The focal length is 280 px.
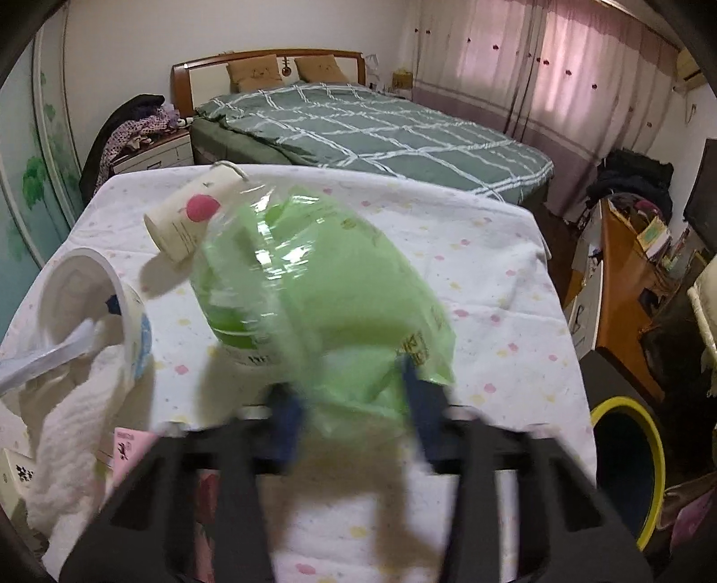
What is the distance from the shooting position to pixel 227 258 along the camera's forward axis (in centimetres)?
11.6

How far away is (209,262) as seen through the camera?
11.7cm

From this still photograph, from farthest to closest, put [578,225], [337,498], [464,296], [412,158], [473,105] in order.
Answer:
[473,105], [578,225], [412,158], [464,296], [337,498]

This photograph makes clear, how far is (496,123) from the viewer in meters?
2.153

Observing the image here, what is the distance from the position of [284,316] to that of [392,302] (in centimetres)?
4.4

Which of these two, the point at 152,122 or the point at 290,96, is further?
the point at 290,96

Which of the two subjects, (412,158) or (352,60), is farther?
(352,60)

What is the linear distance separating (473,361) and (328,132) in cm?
118.8

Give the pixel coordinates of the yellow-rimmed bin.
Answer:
(645, 471)

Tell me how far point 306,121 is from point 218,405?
1.417 meters

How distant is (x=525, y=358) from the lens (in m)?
0.174

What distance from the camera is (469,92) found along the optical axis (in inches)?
85.10

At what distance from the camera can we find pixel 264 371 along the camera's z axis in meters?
0.154

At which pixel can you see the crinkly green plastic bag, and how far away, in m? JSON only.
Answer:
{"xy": [341, 287], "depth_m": 0.111}

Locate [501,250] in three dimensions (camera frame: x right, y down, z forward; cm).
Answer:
(14.6, -4.2, 24.5)

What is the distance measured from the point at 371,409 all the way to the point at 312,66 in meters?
2.726

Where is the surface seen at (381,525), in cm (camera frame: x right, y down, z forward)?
(1.3, 11.6, 10.1)

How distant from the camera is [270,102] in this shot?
1.514 meters

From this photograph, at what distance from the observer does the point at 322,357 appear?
0.337ft
